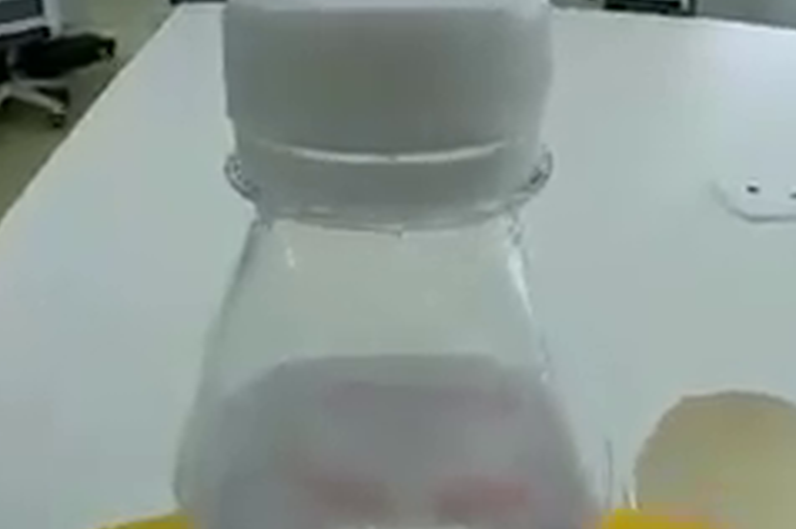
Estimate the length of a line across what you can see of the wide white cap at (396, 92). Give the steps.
Physical size ≈ 2.9 cm
Opposite edges: (229, 92), (546, 92)
Size in the image = 546 − 229 = 317 px
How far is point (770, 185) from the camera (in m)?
0.443
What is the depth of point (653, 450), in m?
0.139
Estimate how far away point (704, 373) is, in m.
0.273
